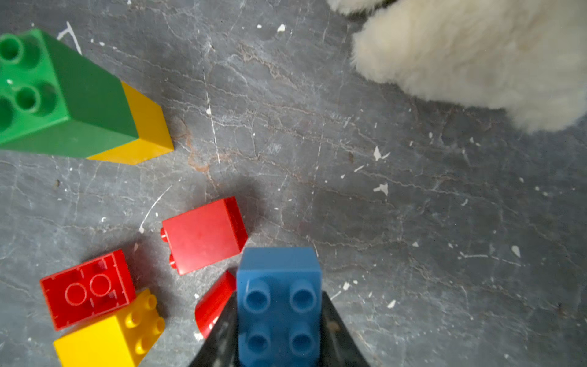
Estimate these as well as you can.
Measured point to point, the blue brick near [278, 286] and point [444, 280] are 15.2 centimeters apart.
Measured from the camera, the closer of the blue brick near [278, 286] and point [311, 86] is the blue brick near [278, 286].
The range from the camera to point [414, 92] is 13.7 centimeters.
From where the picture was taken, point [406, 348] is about 15.4 centimeters away.
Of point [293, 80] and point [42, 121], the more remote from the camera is point [293, 80].
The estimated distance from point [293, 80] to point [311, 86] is 1.3 centimeters.
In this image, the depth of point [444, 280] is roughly 15.5 centimeters.
